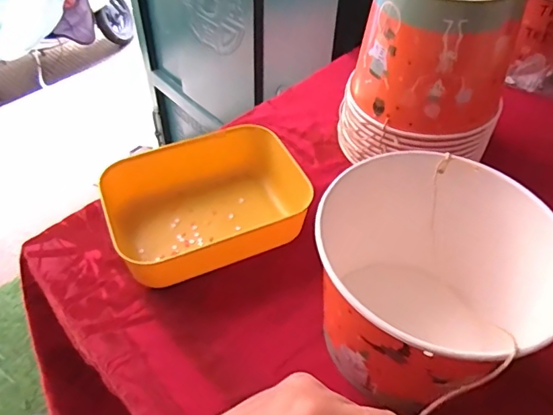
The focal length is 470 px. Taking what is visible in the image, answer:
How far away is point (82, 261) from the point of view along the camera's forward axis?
459 millimetres

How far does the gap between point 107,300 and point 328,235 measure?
21.3 cm

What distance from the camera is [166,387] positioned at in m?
0.39

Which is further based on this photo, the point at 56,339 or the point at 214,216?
the point at 56,339

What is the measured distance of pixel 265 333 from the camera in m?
0.42

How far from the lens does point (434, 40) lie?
0.42 meters

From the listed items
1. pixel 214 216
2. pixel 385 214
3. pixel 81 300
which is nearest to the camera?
pixel 385 214

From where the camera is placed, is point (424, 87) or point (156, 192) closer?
point (424, 87)

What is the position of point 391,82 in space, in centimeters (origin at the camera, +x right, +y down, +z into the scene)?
(11.0, -12.2, 46.1)

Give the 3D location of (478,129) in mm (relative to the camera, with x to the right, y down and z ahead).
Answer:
(206, -81, 498)

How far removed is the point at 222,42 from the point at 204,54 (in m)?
0.36

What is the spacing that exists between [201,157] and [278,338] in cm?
20.6

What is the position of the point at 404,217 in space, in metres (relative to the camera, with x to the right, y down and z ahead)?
(0.100, 0.007, 0.382)

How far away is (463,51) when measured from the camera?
0.42 m

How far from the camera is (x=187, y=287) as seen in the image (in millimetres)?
444

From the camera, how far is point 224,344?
40.8 centimetres

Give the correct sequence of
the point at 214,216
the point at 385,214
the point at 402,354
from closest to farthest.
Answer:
the point at 402,354 → the point at 385,214 → the point at 214,216

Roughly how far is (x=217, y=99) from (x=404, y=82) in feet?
3.40

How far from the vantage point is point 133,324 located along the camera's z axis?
16.47 inches

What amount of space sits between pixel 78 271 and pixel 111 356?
0.10m

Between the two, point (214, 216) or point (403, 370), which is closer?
point (403, 370)

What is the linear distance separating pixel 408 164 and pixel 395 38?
0.472ft

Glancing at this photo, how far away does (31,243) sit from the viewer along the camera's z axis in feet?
1.56
